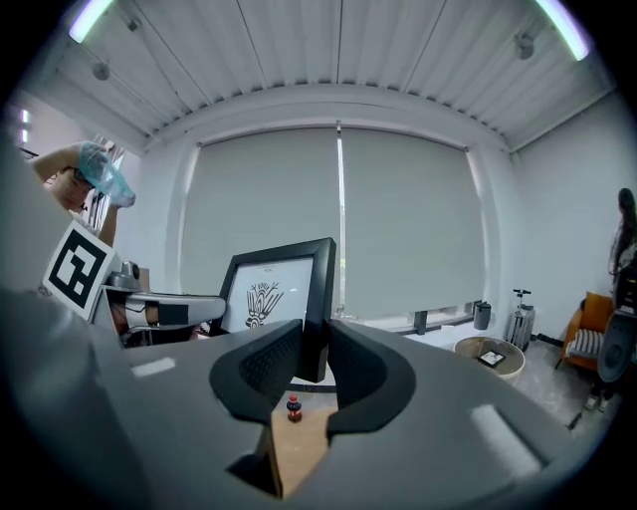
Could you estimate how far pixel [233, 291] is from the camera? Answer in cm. 15.8 cm
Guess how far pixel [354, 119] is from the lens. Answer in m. 1.262 m
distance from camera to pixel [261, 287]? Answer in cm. 13.6 cm
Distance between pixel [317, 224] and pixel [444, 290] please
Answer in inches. 55.7 in
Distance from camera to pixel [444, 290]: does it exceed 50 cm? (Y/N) Y
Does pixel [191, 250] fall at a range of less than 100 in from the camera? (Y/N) Y
